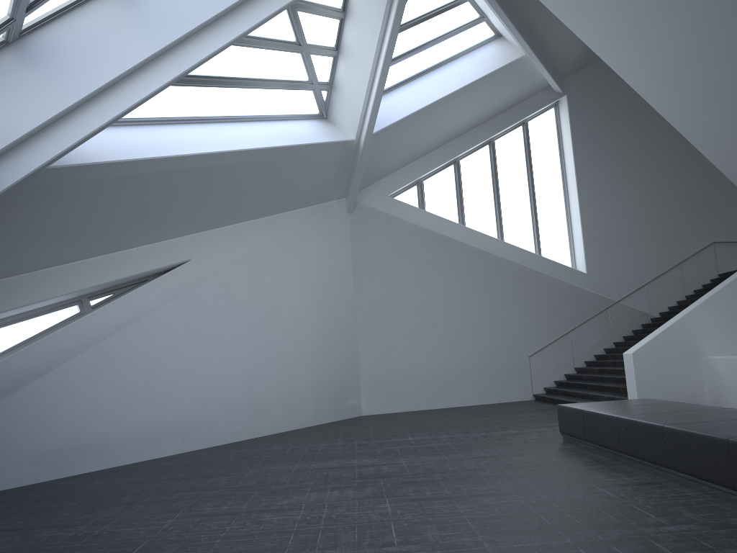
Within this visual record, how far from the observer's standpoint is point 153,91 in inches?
358

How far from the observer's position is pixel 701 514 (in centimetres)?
527

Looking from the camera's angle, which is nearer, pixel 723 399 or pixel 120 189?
pixel 120 189

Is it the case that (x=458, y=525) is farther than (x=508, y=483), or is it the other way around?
(x=508, y=483)

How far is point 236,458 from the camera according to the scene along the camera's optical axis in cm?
1048

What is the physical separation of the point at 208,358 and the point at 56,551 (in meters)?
7.13

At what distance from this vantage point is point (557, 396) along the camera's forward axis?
17311 millimetres

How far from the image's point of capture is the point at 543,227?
20.4 meters

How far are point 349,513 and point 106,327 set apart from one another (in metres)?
6.30

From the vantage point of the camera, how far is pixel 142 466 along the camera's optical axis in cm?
1028

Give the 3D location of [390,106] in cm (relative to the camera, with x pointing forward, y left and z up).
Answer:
(1700, -58, 453)

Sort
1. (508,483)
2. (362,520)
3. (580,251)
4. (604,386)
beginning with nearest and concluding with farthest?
1. (362,520)
2. (508,483)
3. (604,386)
4. (580,251)

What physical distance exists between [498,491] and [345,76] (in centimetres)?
1113

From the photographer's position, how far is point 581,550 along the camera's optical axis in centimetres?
454

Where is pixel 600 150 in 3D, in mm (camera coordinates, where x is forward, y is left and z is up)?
(20789, -7560, 4114)

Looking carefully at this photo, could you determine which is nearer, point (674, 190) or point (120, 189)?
point (120, 189)

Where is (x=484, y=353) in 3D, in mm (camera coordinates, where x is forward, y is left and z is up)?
(18485, -3366, -2241)

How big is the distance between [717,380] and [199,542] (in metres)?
10.6

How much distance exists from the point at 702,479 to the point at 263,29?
34.7 ft

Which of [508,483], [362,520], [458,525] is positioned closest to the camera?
[458,525]

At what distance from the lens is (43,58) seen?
27.1ft

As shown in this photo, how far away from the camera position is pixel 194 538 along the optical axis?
558 centimetres

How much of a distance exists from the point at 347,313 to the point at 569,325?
23.3 ft
